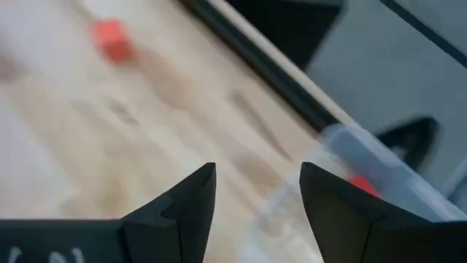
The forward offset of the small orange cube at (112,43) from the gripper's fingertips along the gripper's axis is 0.18 m.
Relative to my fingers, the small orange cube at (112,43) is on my left.
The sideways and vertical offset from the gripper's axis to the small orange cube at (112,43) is 0.14 m left and 0.06 m up.
